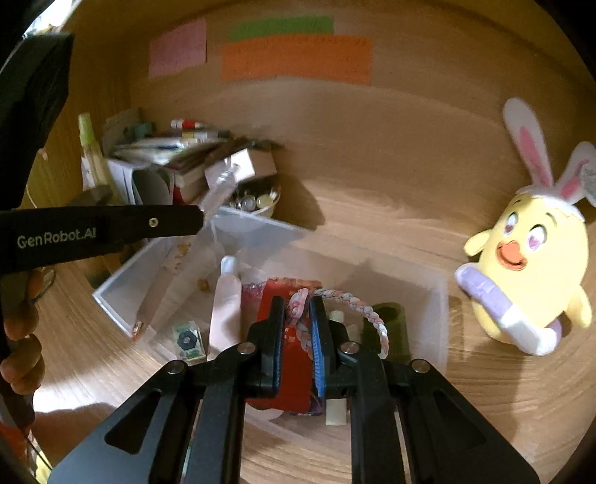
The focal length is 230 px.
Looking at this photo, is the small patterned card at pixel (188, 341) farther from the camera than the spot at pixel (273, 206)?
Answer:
No
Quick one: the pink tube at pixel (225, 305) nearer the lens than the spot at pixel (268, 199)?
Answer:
Yes
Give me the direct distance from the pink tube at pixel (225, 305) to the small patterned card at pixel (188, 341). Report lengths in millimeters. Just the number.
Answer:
52
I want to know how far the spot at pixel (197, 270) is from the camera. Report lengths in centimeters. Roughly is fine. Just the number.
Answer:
25
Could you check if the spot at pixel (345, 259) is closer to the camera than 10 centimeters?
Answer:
No
